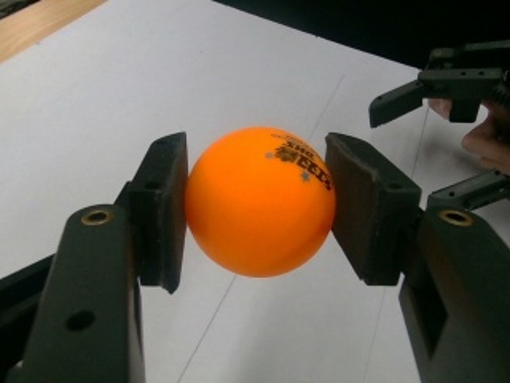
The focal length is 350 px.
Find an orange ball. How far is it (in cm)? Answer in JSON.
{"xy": [260, 190], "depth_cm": 9.1}
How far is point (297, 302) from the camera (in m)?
0.220
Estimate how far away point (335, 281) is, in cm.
23.1
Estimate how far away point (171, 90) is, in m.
0.338
